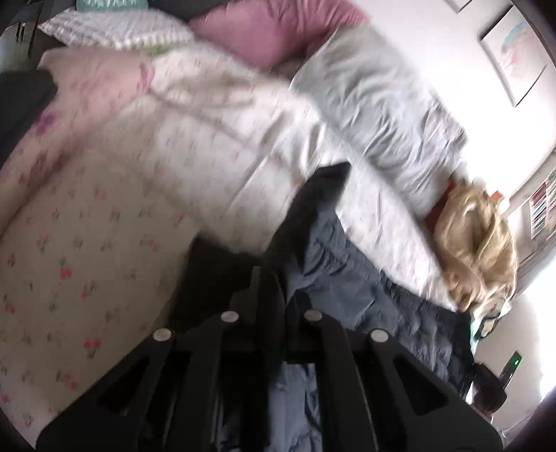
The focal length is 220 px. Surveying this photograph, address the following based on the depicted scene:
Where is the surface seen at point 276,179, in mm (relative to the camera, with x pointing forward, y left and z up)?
(312, 2, 67)

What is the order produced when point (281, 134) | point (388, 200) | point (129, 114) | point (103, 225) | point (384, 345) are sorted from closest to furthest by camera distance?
point (384, 345)
point (103, 225)
point (129, 114)
point (281, 134)
point (388, 200)

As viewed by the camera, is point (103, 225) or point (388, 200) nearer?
point (103, 225)

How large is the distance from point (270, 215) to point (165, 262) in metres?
0.140

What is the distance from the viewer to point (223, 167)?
0.266 metres

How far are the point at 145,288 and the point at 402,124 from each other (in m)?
0.792

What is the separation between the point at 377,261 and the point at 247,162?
0.286m

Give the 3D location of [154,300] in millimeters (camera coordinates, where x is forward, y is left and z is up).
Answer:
(143, 95, -58)

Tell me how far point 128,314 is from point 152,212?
96 millimetres

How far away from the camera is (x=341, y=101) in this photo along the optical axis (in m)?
0.558

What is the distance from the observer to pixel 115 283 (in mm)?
128

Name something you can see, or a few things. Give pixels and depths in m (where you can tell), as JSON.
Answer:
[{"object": "grey pillow", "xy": [378, 109], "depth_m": 0.563}, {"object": "dark quilted jacket", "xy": [353, 294]}, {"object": "cherry-print bed cover", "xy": [101, 227], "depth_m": 0.140}, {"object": "pink pillow", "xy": [278, 28]}]

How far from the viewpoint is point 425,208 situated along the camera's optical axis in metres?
0.770

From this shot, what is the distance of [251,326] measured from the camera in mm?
79

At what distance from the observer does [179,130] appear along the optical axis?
25.2cm

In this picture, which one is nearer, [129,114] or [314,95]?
[129,114]

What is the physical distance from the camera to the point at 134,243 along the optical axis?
154 mm

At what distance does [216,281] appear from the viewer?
172 mm
